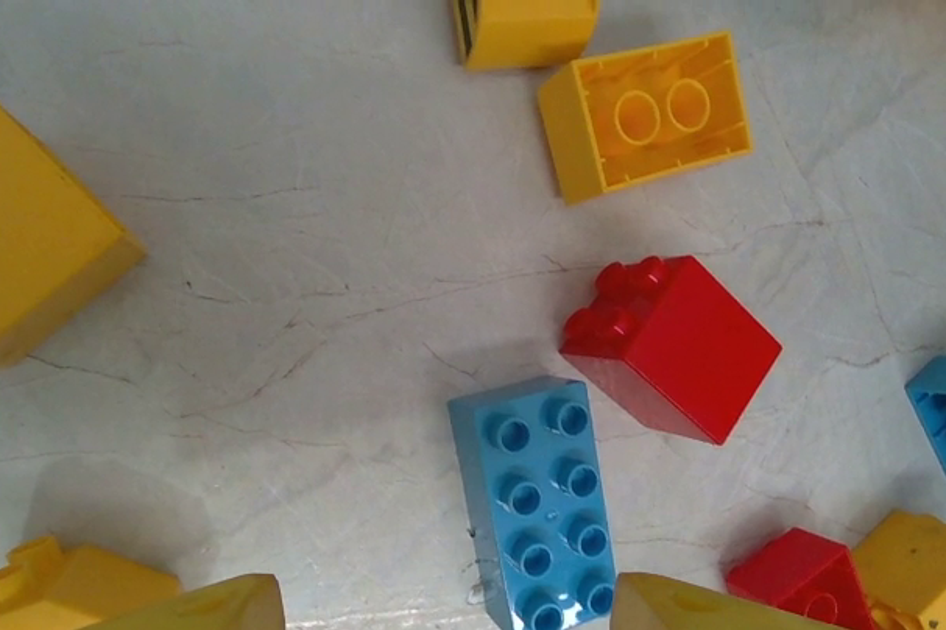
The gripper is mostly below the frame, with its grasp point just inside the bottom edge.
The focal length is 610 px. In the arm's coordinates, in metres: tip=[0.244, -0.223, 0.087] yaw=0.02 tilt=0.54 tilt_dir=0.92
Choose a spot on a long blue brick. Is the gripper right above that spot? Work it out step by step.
Long blue brick: pixel (536, 506)
Spot straight below the gripper: (351, 502)
Gap right in the image: about 0.040 m
Gap up in the image: about 0.001 m
Image right, in the arm's axes = (cos(yaw), sin(yaw)) = (cos(0.02), sin(0.02)) = (1.000, 0.020)
Image up, in the arm's axes = (-sin(yaw), cos(yaw)) = (-0.020, 1.000)
Move = gap right * image right + gap up * image up = 0.040 * (1.000, 0.020) + 0.001 * (-0.020, 1.000) = (0.040, 0.002) m
Target = tip + move = (0.244, -0.223) + (0.040, 0.002) = (0.284, -0.221) m
Distance to move = sqrt(0.040^2 + 0.002^2) = 0.040 m
Lined up (within 0.02 m)? 0.040 >= 0.02, so no
